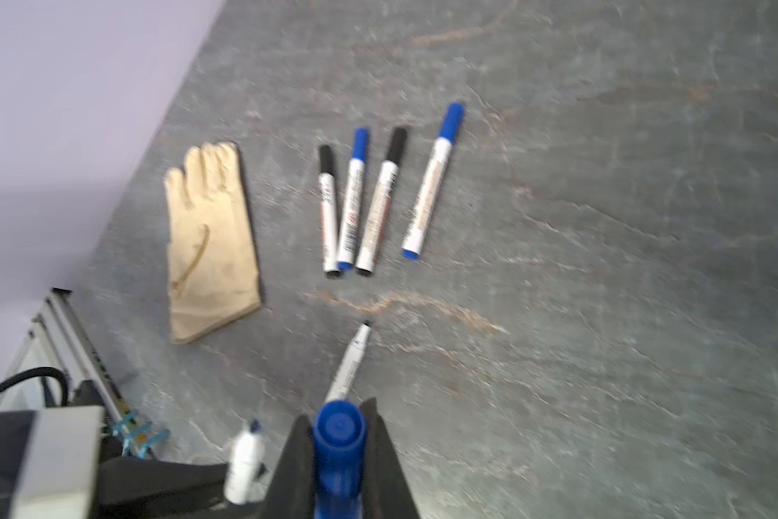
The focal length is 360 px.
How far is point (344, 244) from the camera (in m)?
0.34
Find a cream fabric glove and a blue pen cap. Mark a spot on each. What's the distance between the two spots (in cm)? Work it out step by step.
Cream fabric glove: at (213, 264), depth ≈ 43.0 cm
Blue pen cap: at (338, 431), depth ≈ 8.7 cm
Gap across the image ≈ 14.7 cm
Depth gap = 43.0 - 8.7 = 34.3 cm
Distance = sqrt(gap across the image^2 + depth gap^2) = sqrt(14.7^2 + 34.3^2) = 37.3 cm
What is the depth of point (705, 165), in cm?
23.0
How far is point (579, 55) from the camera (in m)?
0.29
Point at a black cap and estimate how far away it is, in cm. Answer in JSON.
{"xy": [398, 139], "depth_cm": 34.3}
